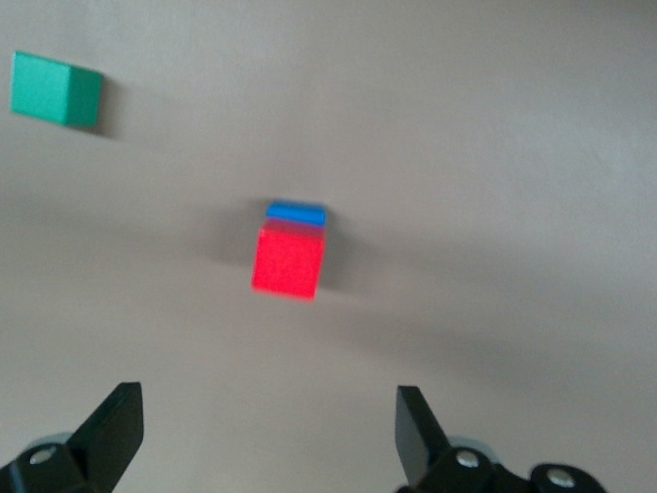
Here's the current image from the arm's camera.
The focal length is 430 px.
### The red block located at (291,247) — how much sideways and how much up or down to line up?
Right 0.4cm; up 3.6cm.

### How should I move — left/right, up/down — so the gripper aims at the green block located at (51,91)?
Left 19.0cm; up 15.7cm.

### Aligning with the blue block located at (307,214). Lateral correction? Vertical correction?
Right 1.8cm; up 5.7cm.

### Robot self-check: advance 22cm in gripper direction; still short of the red block located at (291,247)? Reply YES or NO.
NO.

### What's the depth of the green block located at (51,91) in this frame?
Around 34.8cm.

